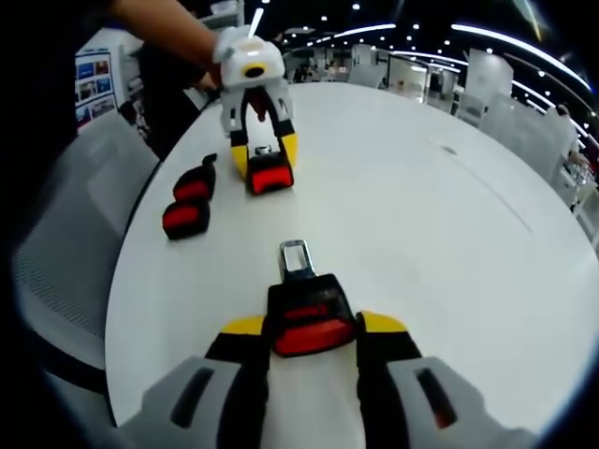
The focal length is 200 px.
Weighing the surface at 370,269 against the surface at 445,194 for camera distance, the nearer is the surface at 370,269.
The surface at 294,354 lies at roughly 9.5 cm from the camera.
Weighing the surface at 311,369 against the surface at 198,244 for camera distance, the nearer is the surface at 311,369.
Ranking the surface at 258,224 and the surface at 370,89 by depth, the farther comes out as the surface at 370,89.
